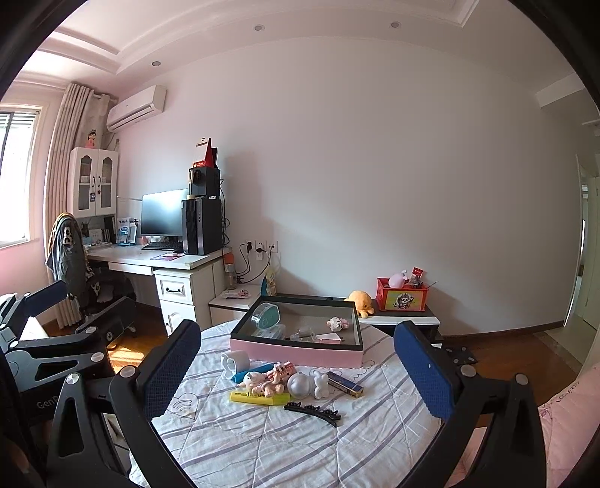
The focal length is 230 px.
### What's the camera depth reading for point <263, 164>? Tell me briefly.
1.54 metres, roughly.

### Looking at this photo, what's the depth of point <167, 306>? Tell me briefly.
1.26 metres.

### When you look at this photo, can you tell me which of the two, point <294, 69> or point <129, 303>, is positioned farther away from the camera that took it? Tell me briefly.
Point <294, 69> is more distant.

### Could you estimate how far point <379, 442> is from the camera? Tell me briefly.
The camera is 0.23 metres from point <379, 442>.

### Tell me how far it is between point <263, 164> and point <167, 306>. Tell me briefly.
Just about 1.15 metres.

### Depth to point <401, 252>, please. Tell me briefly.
1.48 metres, roughly.

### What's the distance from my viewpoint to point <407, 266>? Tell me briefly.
Its depth is about 1.49 metres.

